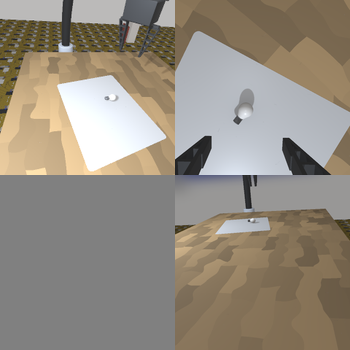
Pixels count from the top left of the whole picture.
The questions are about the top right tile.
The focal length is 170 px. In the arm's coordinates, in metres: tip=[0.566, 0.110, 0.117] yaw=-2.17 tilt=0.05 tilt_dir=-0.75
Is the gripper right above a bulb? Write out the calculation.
Bulb: at (243, 112)
Where the gripper would land: (247, 99)
Offset right in the picture: about -0.006 m
Offset up in the picture: about -0.020 m
Picture right, in the arm's axes = (cos(yaw), sin(yaw)) = (cos(-2.17), sin(-2.17)) = (-0.564, -0.826)
Picture up, in the arm's axes = (-sin(yaw), cos(yaw)) = (0.826, -0.564)
Move = offset right * picture right + offset up * picture up = -0.006 * (-0.564, -0.826) + (-0.020) * (0.826, -0.564) = (-0.013, 0.016) m
Goal = tip + move = (0.566, 0.110) + (-0.013, 0.016) = (0.553, 0.126) m
Distance to move = sqrt((-0.013)^2 + 0.016^2) = 0.021 m
Lined up (within 0.02 m)? 0.021 >= 0.02, so no
